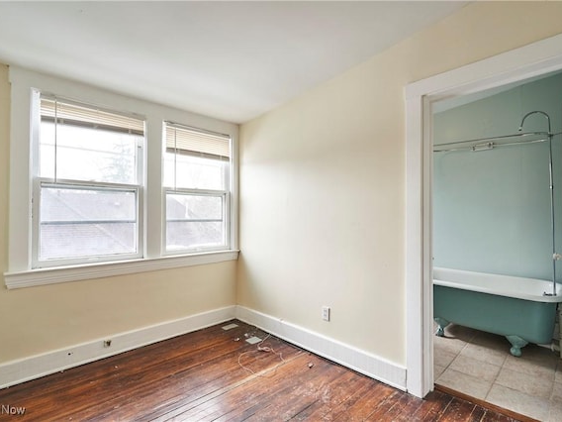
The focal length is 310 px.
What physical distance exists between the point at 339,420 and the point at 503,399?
1.13m

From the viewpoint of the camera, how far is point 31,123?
233cm

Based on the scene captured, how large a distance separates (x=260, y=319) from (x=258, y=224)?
100 cm

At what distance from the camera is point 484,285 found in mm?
3358

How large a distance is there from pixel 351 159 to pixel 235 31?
1215mm

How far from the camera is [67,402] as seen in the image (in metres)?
1.98

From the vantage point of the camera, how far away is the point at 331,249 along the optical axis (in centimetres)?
258

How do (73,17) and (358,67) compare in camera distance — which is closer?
(73,17)

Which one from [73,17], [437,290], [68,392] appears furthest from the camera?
[437,290]

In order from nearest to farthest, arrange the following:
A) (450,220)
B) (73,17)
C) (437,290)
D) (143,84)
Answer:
1. (73,17)
2. (143,84)
3. (437,290)
4. (450,220)

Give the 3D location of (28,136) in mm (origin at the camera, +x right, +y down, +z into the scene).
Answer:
(-1867, -552, 2312)

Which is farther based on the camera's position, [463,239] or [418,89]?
[463,239]

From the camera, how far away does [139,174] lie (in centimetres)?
288

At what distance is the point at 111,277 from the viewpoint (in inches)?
105

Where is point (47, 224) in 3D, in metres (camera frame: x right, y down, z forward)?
(-1.80, 0.10, 2.42)

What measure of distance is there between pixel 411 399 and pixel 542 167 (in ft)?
8.78

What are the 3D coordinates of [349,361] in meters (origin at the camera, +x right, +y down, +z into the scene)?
(0.54, 1.17, 2.39)

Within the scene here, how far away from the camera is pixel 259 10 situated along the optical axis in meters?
1.75

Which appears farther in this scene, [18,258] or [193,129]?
[193,129]

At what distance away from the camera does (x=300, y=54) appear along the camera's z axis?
7.31 ft

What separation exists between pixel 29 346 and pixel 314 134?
2.76 metres

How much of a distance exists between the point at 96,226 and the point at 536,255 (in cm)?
420

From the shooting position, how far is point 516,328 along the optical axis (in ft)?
8.55
